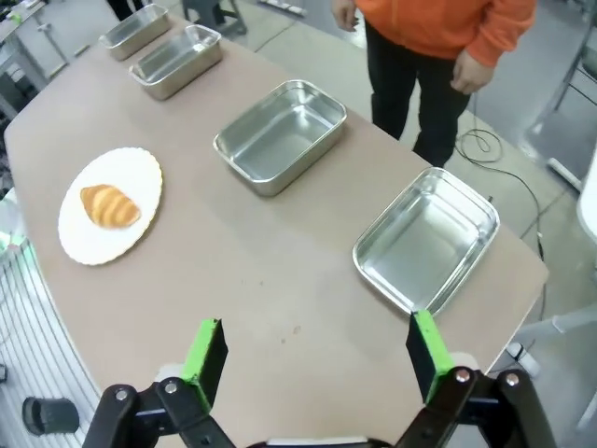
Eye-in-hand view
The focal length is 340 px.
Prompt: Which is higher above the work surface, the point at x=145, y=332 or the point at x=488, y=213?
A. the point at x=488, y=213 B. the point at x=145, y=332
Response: A

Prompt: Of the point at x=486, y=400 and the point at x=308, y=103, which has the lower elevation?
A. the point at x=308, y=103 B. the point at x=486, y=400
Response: A

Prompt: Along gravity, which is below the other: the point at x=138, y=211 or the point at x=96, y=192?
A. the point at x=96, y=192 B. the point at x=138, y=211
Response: B

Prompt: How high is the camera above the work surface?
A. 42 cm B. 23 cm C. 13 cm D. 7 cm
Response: A

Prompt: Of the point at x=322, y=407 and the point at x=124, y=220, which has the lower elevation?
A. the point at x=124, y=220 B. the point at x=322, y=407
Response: B

